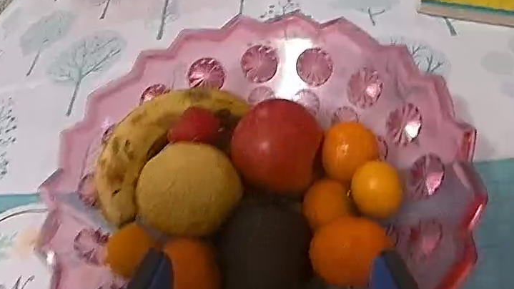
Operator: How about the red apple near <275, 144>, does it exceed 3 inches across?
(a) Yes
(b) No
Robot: b
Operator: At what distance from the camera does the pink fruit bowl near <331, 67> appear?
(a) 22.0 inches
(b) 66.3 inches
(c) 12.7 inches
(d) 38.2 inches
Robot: c
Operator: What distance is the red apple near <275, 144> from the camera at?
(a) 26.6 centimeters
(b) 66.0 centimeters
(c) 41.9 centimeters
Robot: a
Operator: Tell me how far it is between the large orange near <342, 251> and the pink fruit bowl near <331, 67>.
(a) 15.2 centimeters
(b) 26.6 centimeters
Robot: a
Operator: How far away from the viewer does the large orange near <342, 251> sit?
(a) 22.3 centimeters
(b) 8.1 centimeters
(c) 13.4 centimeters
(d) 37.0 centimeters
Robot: a
